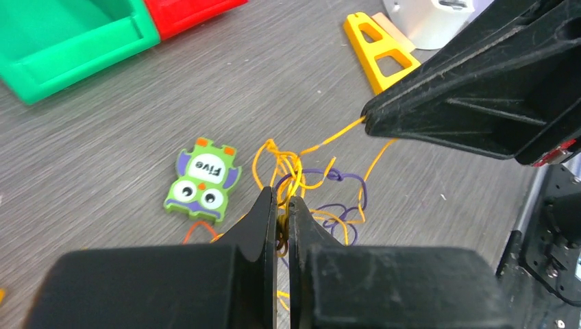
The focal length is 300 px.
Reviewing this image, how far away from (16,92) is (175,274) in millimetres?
269

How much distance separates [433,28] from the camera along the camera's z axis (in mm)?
419

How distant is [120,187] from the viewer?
24.5 cm

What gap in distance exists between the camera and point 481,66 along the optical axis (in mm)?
119

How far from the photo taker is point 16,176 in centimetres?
22.4

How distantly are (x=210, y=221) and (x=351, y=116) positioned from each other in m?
0.203

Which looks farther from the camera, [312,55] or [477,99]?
[312,55]

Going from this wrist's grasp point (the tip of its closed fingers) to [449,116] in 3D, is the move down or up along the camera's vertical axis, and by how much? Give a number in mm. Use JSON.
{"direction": "up", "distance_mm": 41}

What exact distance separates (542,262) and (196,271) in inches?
17.96

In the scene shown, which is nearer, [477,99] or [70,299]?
[70,299]

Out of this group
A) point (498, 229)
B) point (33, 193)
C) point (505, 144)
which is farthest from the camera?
point (498, 229)

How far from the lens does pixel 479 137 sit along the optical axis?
15.2 centimetres

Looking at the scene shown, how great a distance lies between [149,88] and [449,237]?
0.357m

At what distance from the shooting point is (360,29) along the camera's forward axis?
0.411 m

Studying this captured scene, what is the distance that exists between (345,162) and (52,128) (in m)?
0.274

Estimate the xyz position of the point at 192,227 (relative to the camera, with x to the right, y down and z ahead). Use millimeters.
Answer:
(-83, 53, 250)

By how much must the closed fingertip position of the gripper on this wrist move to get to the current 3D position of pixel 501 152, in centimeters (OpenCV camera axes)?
(11.1, -2.5, 0.1)

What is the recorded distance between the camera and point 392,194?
331mm

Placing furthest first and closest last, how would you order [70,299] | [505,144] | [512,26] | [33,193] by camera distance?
[33,193], [505,144], [512,26], [70,299]

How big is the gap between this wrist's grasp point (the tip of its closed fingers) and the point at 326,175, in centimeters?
16.9

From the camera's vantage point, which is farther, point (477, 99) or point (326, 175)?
point (326, 175)

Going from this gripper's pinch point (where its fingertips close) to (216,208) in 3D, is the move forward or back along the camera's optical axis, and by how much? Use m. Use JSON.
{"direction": "forward", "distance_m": 0.095}

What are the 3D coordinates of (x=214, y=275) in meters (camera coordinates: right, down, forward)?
(-0.009, 0.014, 0.036)

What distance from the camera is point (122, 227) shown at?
0.767 feet

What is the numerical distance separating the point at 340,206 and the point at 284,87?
5.83 inches

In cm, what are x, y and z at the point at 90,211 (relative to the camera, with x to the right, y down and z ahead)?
(-15.8, 3.6, 23.1)

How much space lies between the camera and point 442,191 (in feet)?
1.169
